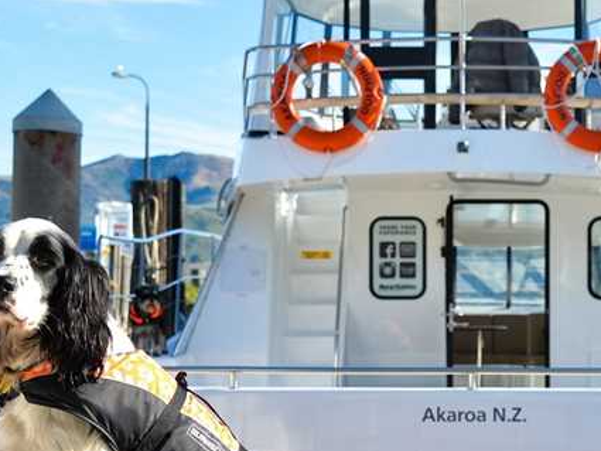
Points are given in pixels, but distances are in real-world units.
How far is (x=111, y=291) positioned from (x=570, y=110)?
18.3 ft

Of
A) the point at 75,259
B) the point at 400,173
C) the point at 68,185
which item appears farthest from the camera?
the point at 68,185

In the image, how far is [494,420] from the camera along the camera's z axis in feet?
19.8

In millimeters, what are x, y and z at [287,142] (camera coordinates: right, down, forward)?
(-88, -604, 8574)

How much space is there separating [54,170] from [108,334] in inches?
265

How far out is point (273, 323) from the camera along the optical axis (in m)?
8.80

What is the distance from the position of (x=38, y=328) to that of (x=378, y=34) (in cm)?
766

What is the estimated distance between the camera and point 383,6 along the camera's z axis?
10.2 metres

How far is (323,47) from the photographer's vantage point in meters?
8.48

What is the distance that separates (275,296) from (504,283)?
1776mm

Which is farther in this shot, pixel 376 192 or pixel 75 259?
pixel 376 192

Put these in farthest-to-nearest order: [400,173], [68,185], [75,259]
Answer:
1. [68,185]
2. [400,173]
3. [75,259]

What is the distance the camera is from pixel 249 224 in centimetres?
900

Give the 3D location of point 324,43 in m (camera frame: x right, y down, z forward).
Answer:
(0.18, -1.31, 8.50)

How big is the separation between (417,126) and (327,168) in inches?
61.1

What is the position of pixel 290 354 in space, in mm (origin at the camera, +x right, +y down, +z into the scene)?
(-73, 965, 8798)

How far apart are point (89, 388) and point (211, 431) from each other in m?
0.37

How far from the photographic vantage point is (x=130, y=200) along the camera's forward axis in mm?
22738

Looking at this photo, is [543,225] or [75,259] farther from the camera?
[543,225]

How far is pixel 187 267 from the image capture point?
79.0 feet

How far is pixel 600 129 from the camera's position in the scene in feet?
26.7

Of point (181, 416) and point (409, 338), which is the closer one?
point (181, 416)

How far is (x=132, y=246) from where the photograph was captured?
21837mm
